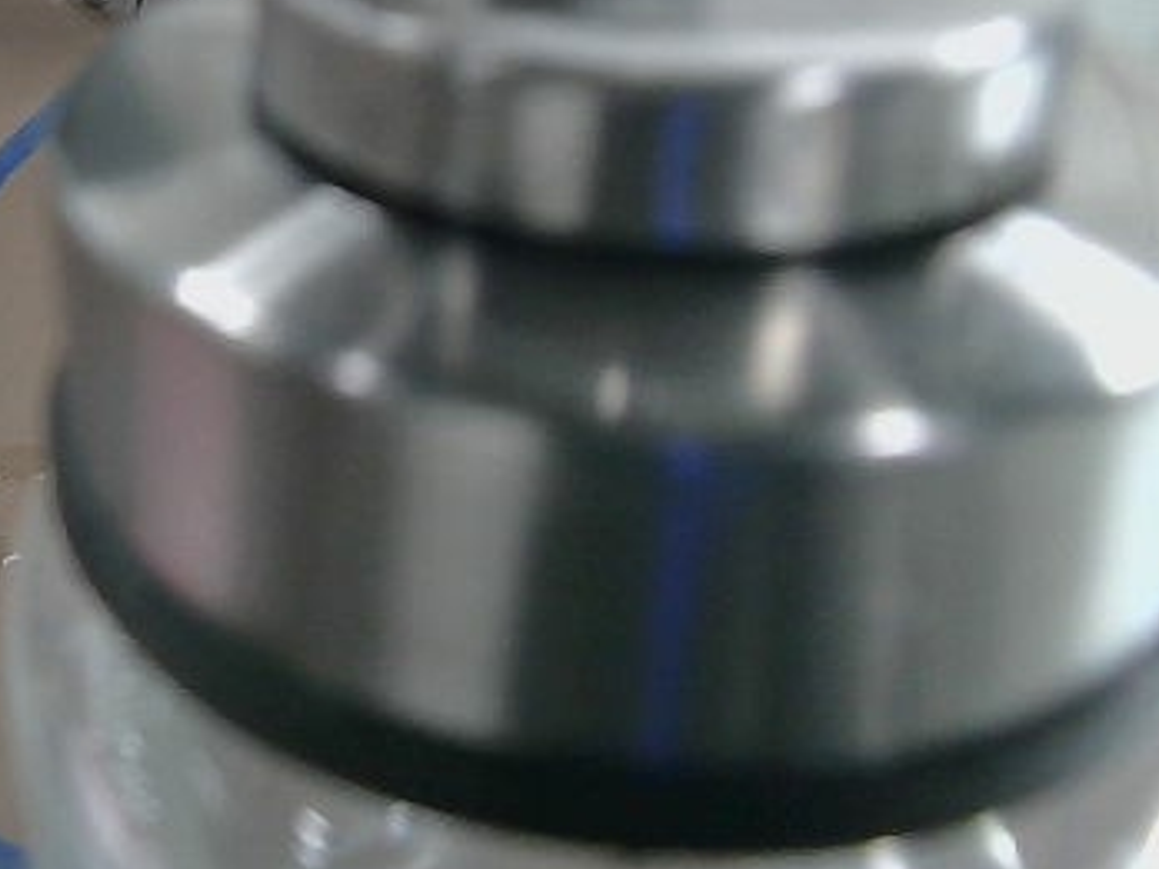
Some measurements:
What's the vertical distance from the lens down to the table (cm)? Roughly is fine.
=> The camera is at 28 cm.
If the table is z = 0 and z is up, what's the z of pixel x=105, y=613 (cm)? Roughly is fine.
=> It's 6 cm up.
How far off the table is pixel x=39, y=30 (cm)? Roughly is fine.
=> It's 0 cm up.
